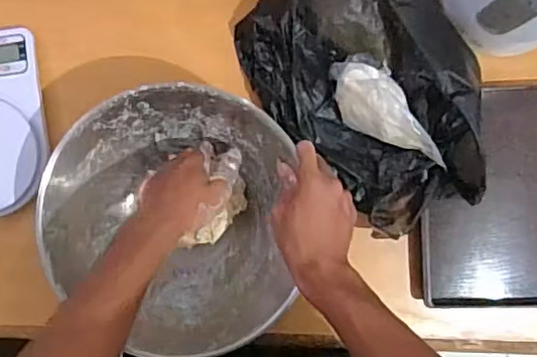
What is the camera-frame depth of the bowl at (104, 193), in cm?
60.2
